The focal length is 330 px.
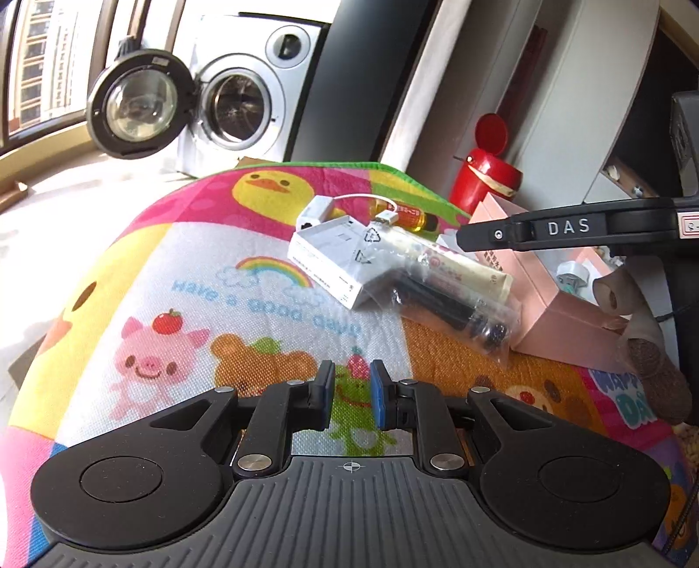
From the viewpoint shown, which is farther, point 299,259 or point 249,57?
point 249,57

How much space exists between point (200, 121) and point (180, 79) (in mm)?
237

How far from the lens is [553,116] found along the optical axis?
4.013 feet

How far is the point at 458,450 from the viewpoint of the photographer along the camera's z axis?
6.4 centimetres

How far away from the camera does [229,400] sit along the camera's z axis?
0.280ft

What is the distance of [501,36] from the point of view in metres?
0.953

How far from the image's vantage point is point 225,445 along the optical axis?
3.03 inches

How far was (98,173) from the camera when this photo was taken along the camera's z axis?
1232 mm

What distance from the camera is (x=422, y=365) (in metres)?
0.210

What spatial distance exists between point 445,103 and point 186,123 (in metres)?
1.145

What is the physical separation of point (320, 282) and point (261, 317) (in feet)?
0.194

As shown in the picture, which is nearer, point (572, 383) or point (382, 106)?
point (572, 383)

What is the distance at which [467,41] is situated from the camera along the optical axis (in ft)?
3.305

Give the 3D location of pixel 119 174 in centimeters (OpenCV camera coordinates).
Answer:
(-116.6, -57.2, 127.8)

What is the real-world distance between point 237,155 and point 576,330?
4.579 ft

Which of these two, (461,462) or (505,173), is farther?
(505,173)

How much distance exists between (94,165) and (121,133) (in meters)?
0.489

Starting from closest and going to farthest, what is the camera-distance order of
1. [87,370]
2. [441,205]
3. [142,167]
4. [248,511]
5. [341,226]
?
[248,511] → [87,370] → [341,226] → [441,205] → [142,167]

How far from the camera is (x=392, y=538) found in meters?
0.041

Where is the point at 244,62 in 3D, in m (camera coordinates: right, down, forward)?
(-0.428, -0.909, 1.041)

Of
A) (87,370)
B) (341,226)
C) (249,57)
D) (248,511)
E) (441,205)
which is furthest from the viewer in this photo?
(249,57)

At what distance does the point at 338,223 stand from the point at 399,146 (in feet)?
3.296

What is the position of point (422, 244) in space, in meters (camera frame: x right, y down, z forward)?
(0.055, -0.034, 0.247)
